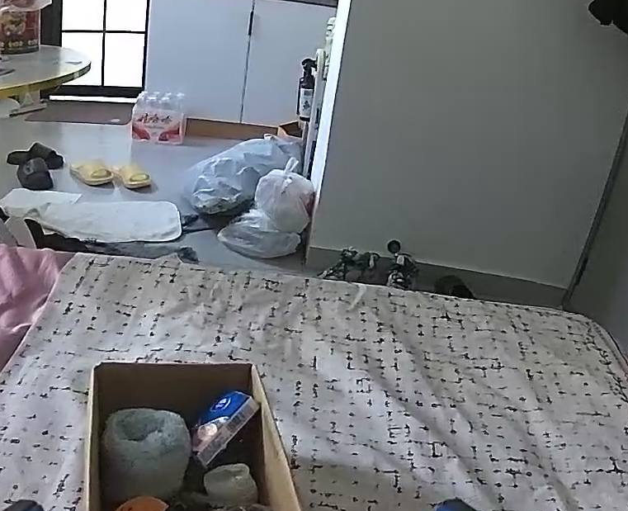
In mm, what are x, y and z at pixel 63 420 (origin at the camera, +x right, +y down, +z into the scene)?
(-254, 164, 571)

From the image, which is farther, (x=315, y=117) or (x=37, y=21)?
(x=315, y=117)

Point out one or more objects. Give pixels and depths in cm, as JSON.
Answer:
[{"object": "blue packet", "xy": [221, 419], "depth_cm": 50.4}, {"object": "patterned bedspread", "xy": [415, 403], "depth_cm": 70.0}, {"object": "grey-green fuzzy roll", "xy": [144, 448], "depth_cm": 45.9}, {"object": "pale roll", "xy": [229, 485], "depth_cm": 48.1}]

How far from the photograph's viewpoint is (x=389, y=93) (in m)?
1.690

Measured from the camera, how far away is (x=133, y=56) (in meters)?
3.163

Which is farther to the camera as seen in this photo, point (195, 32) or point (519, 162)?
point (195, 32)

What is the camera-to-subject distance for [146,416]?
496 mm

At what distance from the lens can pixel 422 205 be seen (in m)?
1.846

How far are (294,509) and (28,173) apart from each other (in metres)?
2.091

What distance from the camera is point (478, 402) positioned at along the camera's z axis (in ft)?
2.371

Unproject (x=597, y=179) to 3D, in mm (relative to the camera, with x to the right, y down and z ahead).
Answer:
(902, -268, 1804)

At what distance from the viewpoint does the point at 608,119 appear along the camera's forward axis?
5.607ft

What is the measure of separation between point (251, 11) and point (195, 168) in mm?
1012

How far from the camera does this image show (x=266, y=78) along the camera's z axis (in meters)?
2.790

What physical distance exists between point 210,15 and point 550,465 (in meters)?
2.517

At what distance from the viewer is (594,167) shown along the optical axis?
1.785m

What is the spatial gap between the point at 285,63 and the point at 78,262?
2121mm

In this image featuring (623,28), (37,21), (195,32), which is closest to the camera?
(37,21)
